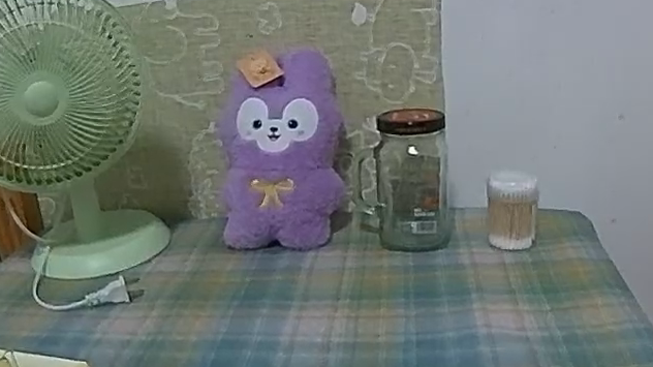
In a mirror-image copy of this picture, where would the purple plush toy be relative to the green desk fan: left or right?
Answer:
Left.
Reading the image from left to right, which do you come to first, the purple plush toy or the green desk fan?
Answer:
The green desk fan.
